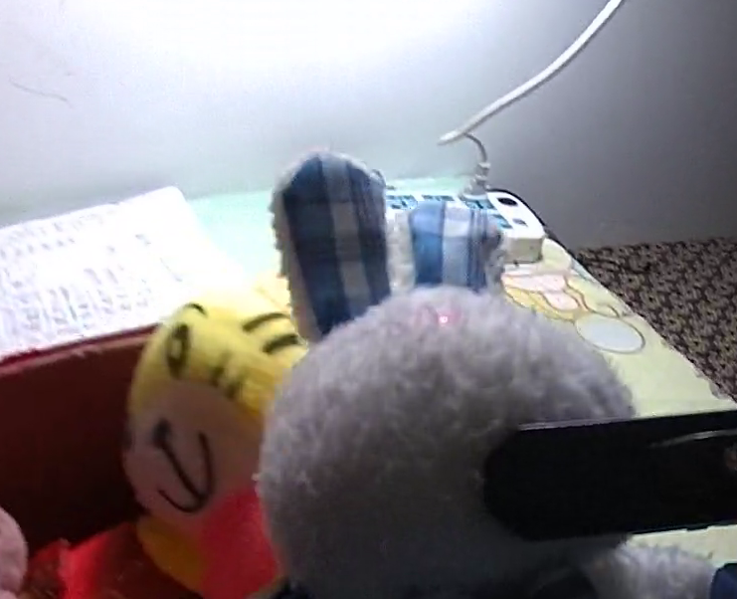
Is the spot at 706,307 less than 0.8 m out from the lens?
no
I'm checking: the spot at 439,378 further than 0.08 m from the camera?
yes
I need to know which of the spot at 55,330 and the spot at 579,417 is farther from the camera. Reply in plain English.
That's the spot at 55,330.
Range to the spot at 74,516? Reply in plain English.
0.351 m or so.
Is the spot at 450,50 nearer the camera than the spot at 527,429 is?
no
